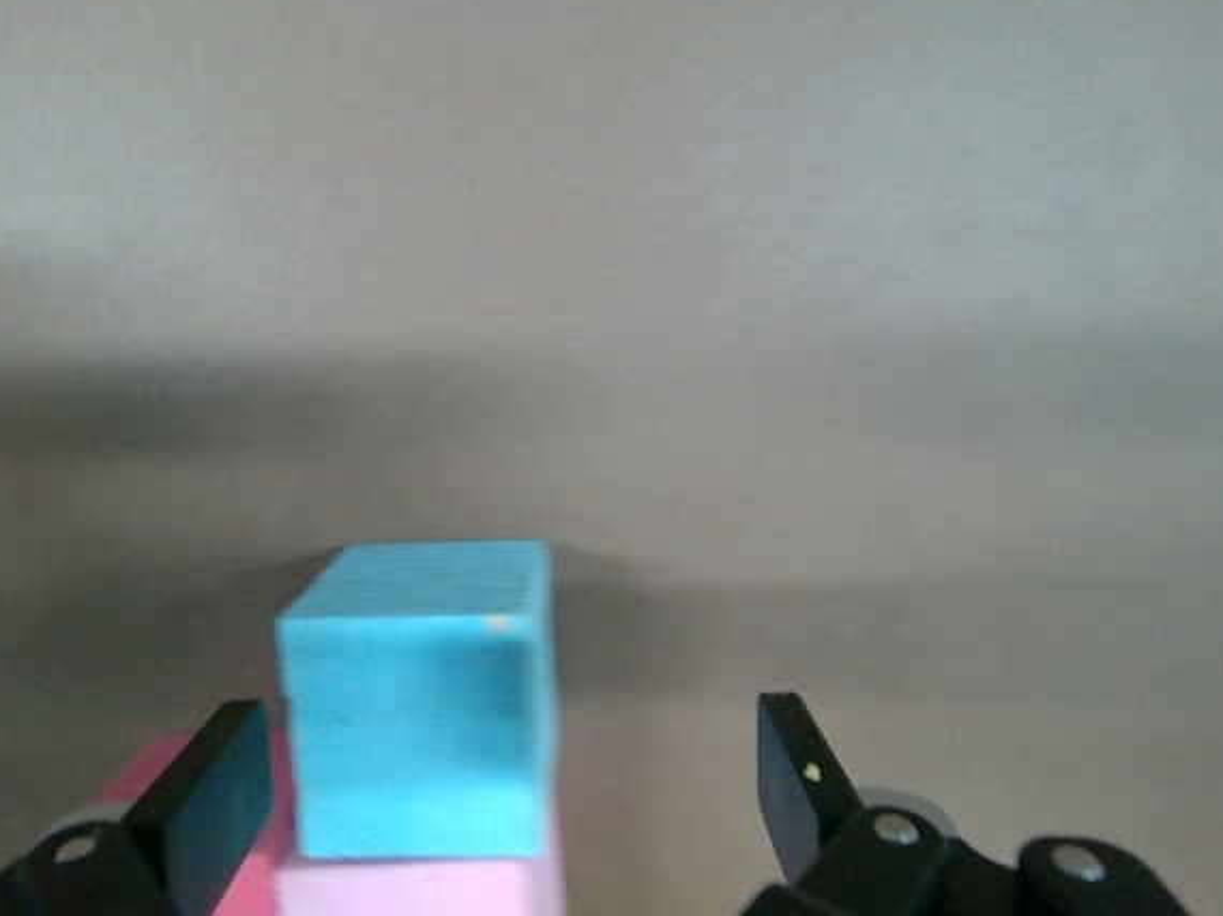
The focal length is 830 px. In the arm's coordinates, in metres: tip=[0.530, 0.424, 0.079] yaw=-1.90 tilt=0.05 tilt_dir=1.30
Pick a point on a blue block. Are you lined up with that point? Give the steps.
Blue block: at (417, 648)
Where the gripper would land: (525, 667)
Offset right in the picture ≈ -0.024 m
Offset up in the picture ≈ 0.005 m
Picture right, in the arm's axes = (cos(yaw), sin(yaw)) = (cos(-1.90), sin(-1.90)) = (-0.323, -0.946)
Picture up, in the arm's axes = (-sin(yaw), cos(yaw)) = (0.946, -0.323)
Move = offset right × picture right + offset up × picture up = -0.024 × (-0.323, -0.946) + 0.005 × (0.946, -0.323) = (0.012, 0.021) m
New position = tip + move = (0.530, 0.424) + (0.012, 0.021) = (0.542, 0.445) m
Length of the move = √(0.012² + 0.021²) = 0.024 m
Lined up (within 0.02 m)? 0.024 ≥ 0.02, so no
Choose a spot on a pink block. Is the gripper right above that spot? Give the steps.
Pink block: at (425, 884)
Where the gripper would land: (525, 667)
Offset right in the picture ≈ -0.024 m
Offset up in the picture ≈ -0.054 m
Picture right, in the arm's axes = (cos(yaw), sin(yaw)) = (cos(-1.90), sin(-1.90)) = (-0.323, -0.946)
Picture up, in the arm's axes = (-sin(yaw), cos(yaw)) = (0.946, -0.323)
Move = offset right × picture right + offset up × picture up = -0.024 × (-0.323, -0.946) + (-0.054) × (0.946, -0.323) = (-0.043, 0.040) m
New position = tip + move = (0.530, 0.424) + (-0.043, 0.040) = (0.487, 0.464) m
Length of the move = √((-0.043)² + 0.040²) = 0.059 m
Lined up (within 0.02 m)? 0.059 ≥ 0.02, so no
